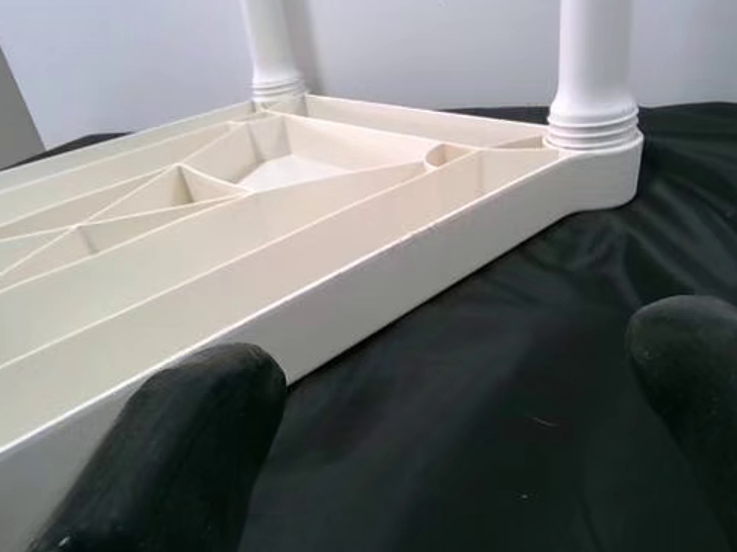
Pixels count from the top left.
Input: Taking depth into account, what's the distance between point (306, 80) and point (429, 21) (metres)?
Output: 0.141 m
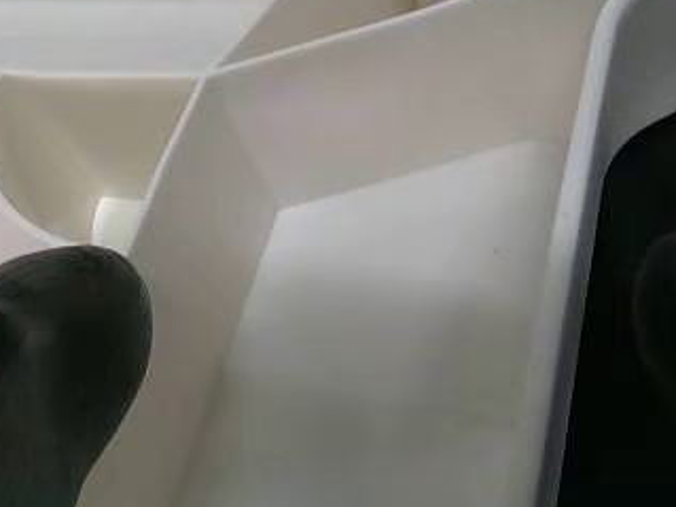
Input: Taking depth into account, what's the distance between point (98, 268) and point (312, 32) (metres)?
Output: 0.084 m
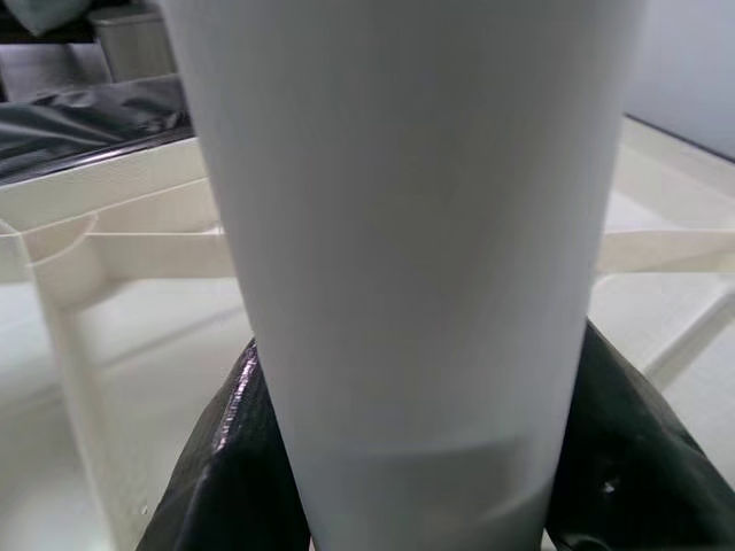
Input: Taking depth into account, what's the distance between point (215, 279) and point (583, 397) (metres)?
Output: 0.284 m
